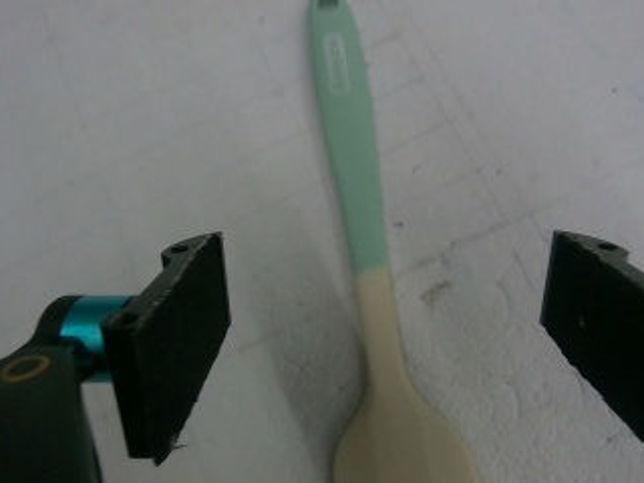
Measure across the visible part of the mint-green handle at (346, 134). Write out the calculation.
Actual size: about 1.7 cm
Edges: (324, 138), (372, 131)
Size in pixels = sqrt((372 - 324)^2 + (138 - 131)^2) = 49 px
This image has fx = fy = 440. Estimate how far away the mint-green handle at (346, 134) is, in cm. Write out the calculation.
Depth = focal length * actual size / size in pixels = 440 * 1.7 / 49 = 15.3 cm
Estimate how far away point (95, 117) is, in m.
0.159
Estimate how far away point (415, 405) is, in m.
0.130
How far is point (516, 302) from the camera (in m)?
0.136
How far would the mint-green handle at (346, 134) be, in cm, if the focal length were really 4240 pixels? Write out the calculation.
Depth = focal length * actual size / size in pixels = 4240 * 1.7 / 49 = 147.1 cm
